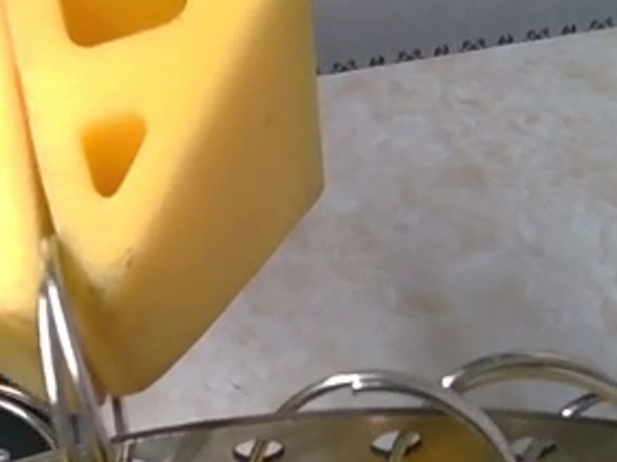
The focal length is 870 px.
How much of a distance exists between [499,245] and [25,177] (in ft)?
1.647

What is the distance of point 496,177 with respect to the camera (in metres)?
0.602

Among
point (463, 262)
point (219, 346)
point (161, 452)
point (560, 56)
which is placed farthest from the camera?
point (560, 56)

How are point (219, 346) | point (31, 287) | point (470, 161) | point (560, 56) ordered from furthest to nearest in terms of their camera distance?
point (560, 56) > point (470, 161) > point (219, 346) > point (31, 287)

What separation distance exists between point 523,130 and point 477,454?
584 millimetres

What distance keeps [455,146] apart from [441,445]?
0.559 metres

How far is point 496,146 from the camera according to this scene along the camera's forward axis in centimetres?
63.0

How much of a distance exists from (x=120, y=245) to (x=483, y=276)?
0.478 meters

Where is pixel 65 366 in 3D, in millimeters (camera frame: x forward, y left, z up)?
(63, 18, -10)

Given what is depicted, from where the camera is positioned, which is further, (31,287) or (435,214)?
(435,214)

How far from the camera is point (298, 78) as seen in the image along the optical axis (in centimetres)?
7.6

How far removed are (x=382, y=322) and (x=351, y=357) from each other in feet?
0.107

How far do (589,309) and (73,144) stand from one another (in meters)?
0.475

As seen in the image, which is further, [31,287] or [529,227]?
[529,227]

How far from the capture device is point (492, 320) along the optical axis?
498 mm

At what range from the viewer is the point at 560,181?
598mm

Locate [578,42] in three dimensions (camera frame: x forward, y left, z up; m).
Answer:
(0.744, -0.213, 0.150)

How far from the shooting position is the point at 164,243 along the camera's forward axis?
0.210ft

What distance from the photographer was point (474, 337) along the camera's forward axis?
488mm

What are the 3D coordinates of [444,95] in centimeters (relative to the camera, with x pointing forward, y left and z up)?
(68.5, -10.0, 10.2)

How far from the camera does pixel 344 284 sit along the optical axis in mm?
522

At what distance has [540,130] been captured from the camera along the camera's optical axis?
645 mm

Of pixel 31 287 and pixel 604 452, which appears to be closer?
pixel 31 287
